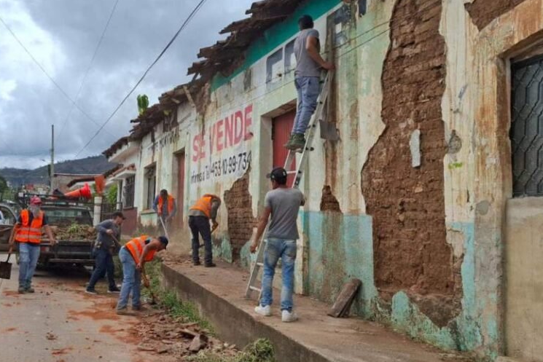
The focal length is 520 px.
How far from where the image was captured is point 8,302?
26.9 ft

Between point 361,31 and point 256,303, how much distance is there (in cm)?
342

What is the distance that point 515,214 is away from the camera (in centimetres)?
385

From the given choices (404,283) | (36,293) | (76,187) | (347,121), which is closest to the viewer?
(404,283)

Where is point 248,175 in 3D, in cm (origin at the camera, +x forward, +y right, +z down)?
(931, -42, -9)

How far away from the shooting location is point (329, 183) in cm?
645

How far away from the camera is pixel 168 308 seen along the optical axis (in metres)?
8.56

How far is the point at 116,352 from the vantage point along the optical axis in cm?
586

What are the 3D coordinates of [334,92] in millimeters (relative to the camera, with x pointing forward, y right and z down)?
(6457, 790, -1108)

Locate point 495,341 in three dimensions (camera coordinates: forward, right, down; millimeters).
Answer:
(3906, 1685, 1213)

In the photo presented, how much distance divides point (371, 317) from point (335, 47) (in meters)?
3.33

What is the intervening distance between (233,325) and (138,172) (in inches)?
551

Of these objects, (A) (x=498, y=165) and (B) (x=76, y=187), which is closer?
(A) (x=498, y=165)

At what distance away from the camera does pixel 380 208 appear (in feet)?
18.0

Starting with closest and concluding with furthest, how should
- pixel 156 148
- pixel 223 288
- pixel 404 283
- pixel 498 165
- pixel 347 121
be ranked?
pixel 498 165
pixel 404 283
pixel 347 121
pixel 223 288
pixel 156 148

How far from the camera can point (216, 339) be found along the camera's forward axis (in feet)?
21.2

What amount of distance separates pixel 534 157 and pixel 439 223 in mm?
1033

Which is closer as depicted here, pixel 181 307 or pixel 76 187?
pixel 181 307

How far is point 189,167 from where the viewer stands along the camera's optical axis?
41.9ft

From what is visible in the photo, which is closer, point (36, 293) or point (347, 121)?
point (347, 121)

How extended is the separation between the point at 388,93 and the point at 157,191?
11847 mm

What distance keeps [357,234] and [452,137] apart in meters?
1.70

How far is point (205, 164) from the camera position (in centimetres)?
1157
